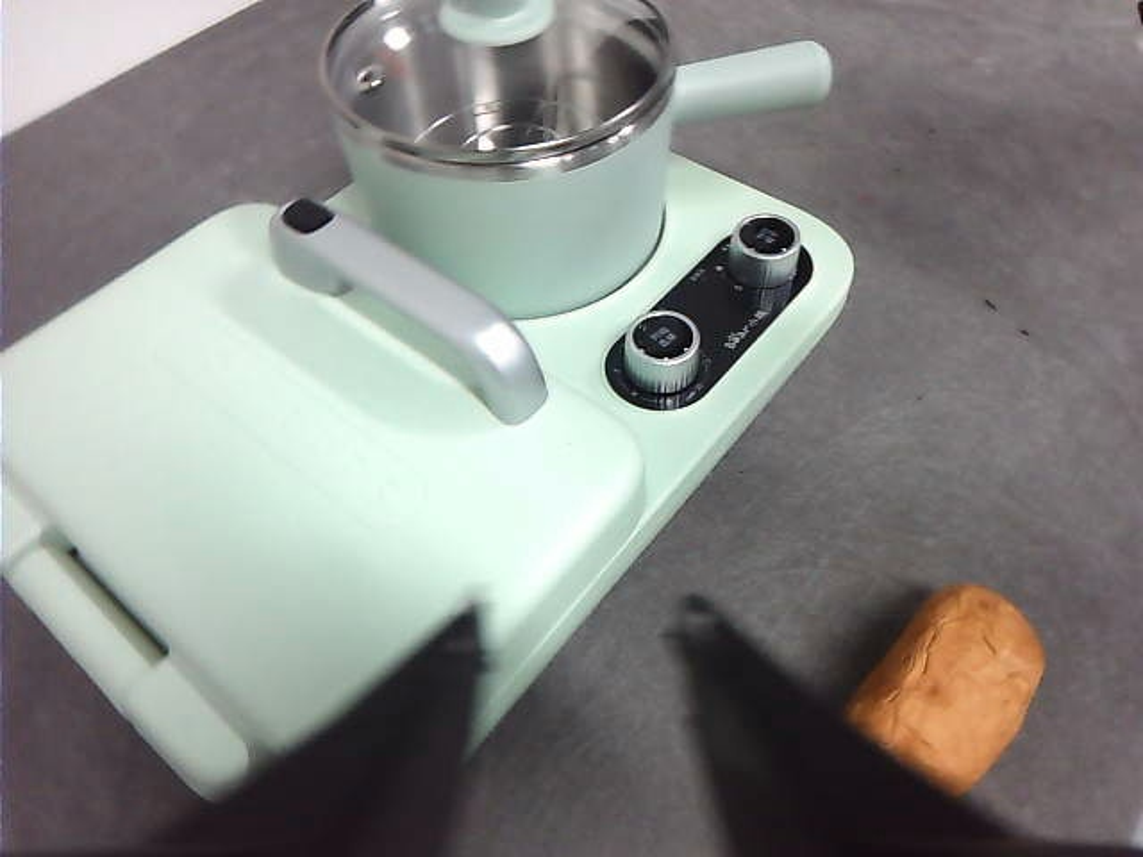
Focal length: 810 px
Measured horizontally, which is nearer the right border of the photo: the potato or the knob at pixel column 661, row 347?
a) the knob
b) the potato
b)
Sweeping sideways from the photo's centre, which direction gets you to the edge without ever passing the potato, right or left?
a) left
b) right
a)
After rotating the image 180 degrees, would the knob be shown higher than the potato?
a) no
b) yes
a)
